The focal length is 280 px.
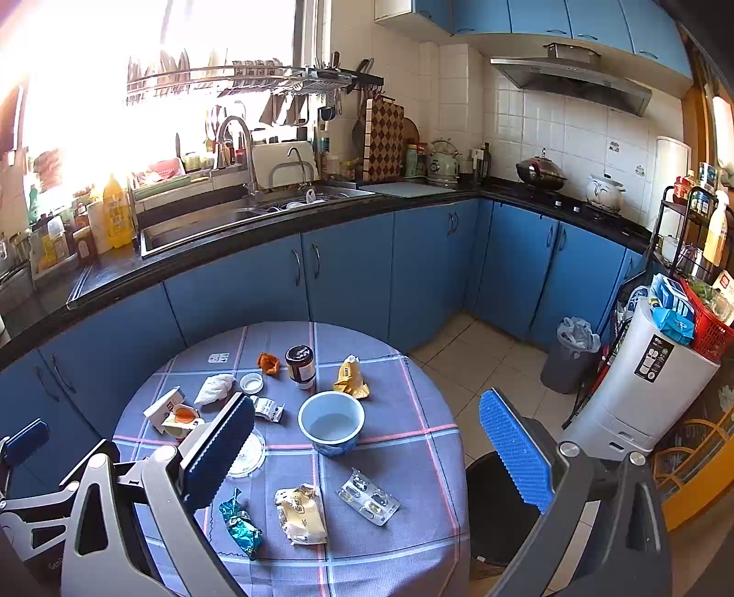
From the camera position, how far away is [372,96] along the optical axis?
1.156 m

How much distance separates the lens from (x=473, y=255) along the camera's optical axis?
1503mm

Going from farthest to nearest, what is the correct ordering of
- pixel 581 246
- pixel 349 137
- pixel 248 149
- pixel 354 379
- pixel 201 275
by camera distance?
1. pixel 349 137
2. pixel 581 246
3. pixel 248 149
4. pixel 201 275
5. pixel 354 379

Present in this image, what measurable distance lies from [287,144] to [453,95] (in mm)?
1177

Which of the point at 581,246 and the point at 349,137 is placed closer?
the point at 581,246

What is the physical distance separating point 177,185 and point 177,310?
1.542ft

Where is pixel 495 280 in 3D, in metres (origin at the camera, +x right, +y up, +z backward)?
(0.719, 0.180, -1.452)

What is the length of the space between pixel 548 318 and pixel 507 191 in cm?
75.2

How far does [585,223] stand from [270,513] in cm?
149.1

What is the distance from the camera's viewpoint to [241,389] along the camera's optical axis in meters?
0.438

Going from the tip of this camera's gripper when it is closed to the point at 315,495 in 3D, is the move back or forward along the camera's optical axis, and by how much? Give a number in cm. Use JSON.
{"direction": "forward", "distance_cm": 15.4}

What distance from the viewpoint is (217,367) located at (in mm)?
479

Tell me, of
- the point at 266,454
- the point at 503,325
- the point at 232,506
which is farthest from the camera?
the point at 503,325

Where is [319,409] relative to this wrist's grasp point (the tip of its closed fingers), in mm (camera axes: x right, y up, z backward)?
(-65, -98, -243)

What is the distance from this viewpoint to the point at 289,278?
735mm

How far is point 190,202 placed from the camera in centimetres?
86.4

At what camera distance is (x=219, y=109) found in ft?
2.413

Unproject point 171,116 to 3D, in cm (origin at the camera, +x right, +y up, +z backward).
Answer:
(-73.8, 74.3, -67.7)

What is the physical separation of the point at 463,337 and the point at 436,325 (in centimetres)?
18.7

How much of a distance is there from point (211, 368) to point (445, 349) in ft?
3.963

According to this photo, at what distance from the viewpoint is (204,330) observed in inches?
23.83

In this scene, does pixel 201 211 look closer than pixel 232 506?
No

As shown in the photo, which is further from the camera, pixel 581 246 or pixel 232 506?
pixel 581 246

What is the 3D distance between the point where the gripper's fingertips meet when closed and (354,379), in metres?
0.327

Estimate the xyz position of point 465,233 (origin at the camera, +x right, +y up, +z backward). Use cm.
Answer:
(50.7, 40.4, -133.3)

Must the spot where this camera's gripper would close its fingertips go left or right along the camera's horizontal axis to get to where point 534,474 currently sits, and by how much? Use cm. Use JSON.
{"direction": "right", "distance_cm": 5.1}

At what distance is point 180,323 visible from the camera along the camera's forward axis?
1.817 feet
